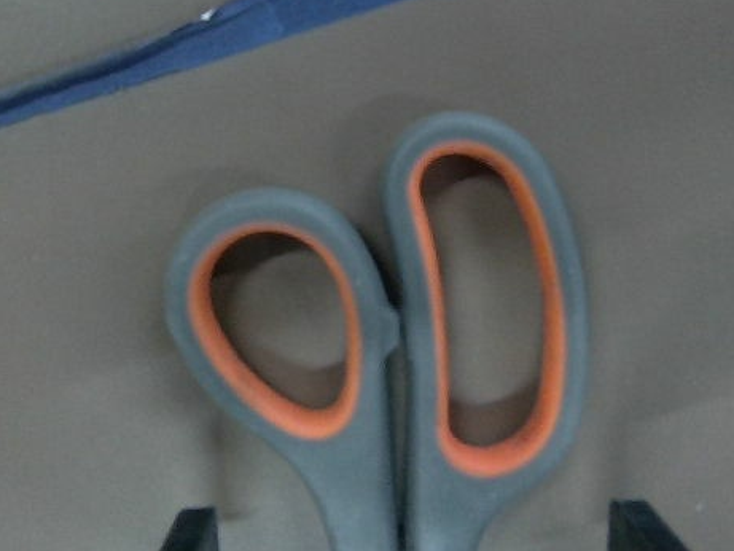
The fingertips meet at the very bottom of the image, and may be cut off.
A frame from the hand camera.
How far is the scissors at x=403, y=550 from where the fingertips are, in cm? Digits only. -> 1.2
